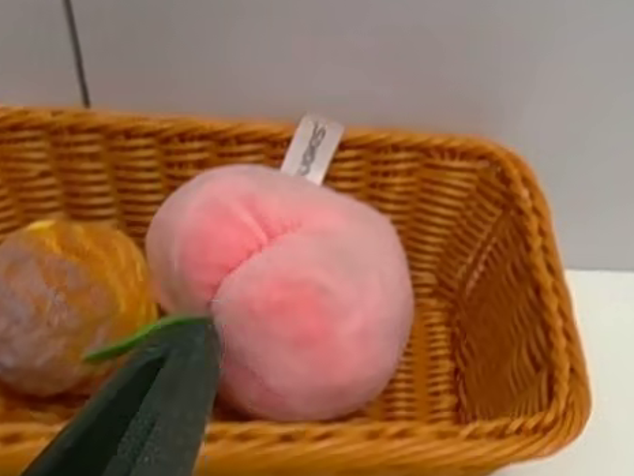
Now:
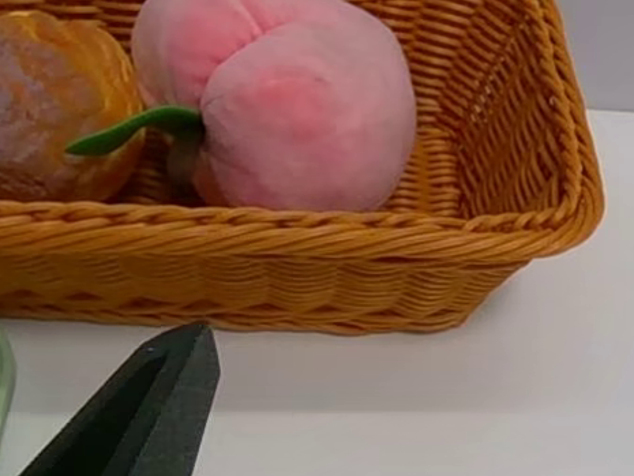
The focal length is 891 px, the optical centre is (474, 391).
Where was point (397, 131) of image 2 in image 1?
[395, 325]
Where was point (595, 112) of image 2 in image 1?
[584, 272]
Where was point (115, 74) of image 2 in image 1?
[130, 276]
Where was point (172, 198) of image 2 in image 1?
hidden
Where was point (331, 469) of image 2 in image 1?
out of view
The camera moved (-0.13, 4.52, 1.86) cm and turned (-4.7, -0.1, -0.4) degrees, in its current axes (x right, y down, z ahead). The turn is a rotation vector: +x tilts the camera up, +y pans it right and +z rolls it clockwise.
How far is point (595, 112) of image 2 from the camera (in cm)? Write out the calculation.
Same point in image 1: (584, 272)
Lens distortion: small
Corrected for the turn = (584, 272) rotated by (4.7, 0.1, 0.4) degrees = (588, 197)
Parallax in y = 197 - 112 = 85 px
Pixels from centre = 197 - 391 = -194 px
Depth = (focal length × move down - pixels from centre × move ahead) / parallax = (891 × 4.52 - (-194) × 1.86) / 85 = (4027.32 - (-360.84)) / 85 = 4388.16 / 85 = 51.6 cm
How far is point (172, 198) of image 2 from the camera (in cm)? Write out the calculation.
Same point in image 1: hidden, so can't triangulate
Depth ≈ 39.6 cm
